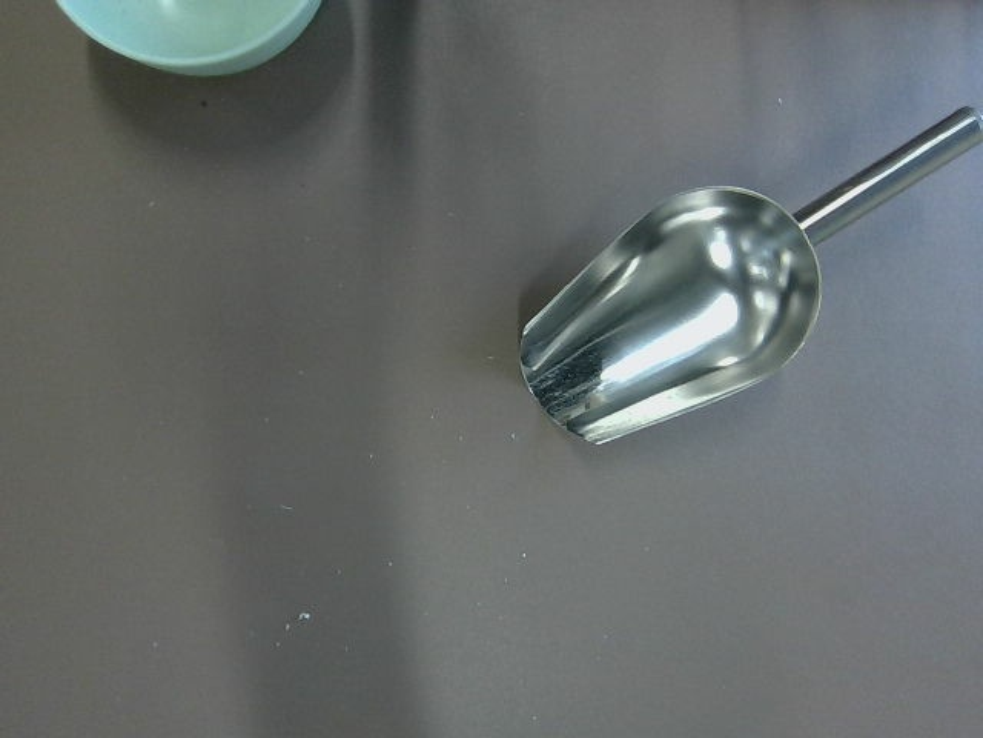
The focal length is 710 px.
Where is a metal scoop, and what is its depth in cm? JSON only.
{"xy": [676, 317], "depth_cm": 34.4}
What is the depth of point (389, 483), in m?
0.37
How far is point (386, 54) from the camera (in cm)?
36.6
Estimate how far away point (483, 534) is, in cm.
37.2
